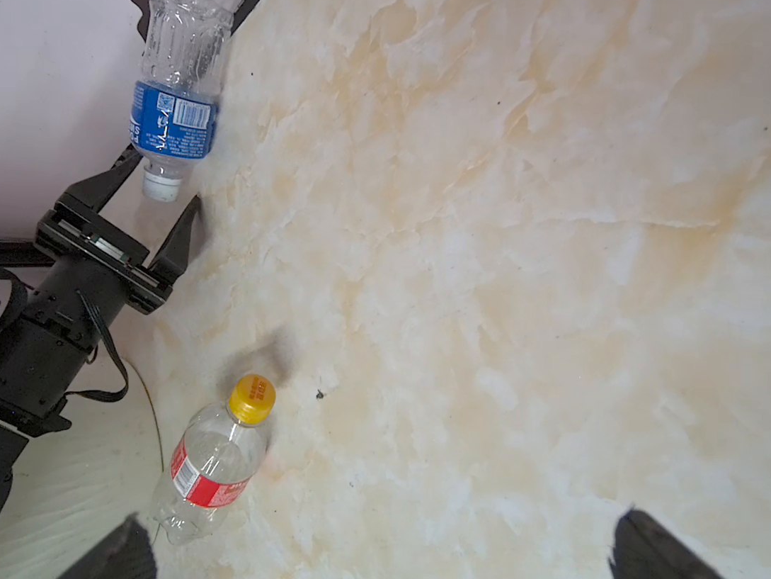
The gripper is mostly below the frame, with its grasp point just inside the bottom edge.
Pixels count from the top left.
Test item: indicate whether the blue label seen at (171, 120) is located left or right of the gripper. left
How far away along the pointing direction is the blue label seen at (171, 120) from the gripper fingertips? (Unit: m) 0.328
Find how much the blue label seen at (171, 120) is above or below the end effector axis, per the wrist camera. (Unit: m) Use signs: + is up. +0.015
